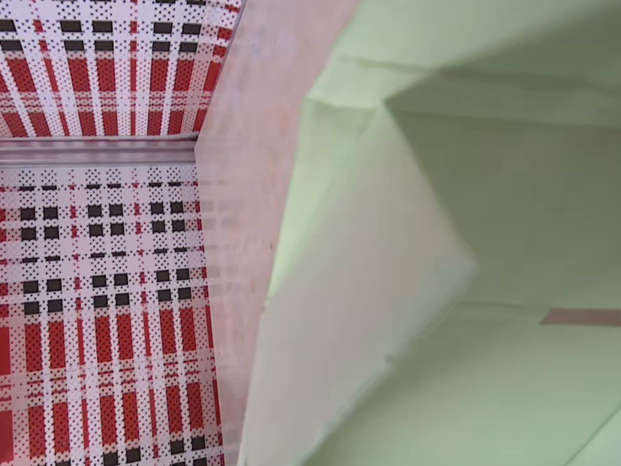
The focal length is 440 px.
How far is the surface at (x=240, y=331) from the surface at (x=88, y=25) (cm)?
36.6 cm
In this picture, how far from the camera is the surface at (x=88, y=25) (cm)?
47.0 cm
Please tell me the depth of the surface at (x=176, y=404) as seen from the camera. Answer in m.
0.667 m
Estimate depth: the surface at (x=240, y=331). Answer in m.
0.501 m
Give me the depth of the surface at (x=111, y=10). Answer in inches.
18.2 in
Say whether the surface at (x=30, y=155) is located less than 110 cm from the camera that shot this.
yes
